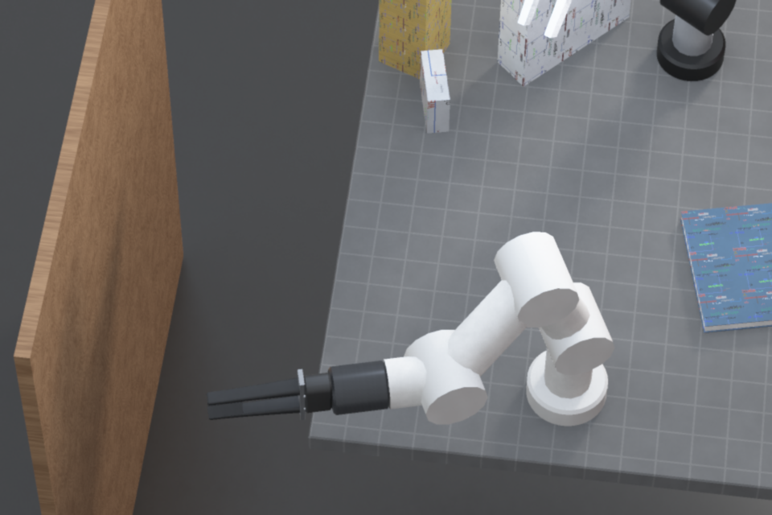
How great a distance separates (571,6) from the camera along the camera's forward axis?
4.04 m

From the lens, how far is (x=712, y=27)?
13.224 feet

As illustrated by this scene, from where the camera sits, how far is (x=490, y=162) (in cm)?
403.8

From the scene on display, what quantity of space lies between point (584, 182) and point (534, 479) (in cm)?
88.7

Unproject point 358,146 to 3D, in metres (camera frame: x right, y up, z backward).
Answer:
(-0.037, 0.148, -4.053)

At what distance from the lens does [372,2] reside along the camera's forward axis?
5.32 meters

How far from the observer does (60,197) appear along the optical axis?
3.84 metres

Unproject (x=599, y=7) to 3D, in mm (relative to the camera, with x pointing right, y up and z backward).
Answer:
(287, 335, -4100)

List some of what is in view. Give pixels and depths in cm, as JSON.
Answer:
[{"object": "box", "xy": [434, 91], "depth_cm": 401.5}]

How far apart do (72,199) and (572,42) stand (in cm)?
72.0

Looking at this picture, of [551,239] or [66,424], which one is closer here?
[551,239]

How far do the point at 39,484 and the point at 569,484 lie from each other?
1104 mm

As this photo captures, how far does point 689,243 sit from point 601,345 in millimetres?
321

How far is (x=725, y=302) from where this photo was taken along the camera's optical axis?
3.90 meters

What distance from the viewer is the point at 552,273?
140.09 inches

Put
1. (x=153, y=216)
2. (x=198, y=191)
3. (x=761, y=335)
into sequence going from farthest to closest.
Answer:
(x=198, y=191) > (x=153, y=216) > (x=761, y=335)

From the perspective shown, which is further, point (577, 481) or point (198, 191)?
point (198, 191)

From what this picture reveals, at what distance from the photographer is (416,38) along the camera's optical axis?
4.05 m
